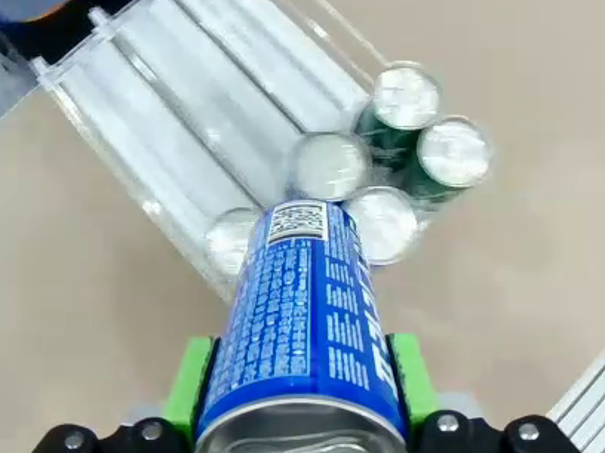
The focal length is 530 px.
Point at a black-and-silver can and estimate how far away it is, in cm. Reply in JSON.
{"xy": [329, 165], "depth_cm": 35.2}
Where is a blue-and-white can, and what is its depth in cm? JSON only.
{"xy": [300, 450], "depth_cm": 10.6}
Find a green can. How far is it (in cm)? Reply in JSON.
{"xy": [402, 105], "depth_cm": 36.2}
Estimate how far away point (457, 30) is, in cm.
53.1
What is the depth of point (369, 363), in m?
0.120
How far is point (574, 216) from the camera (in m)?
0.492
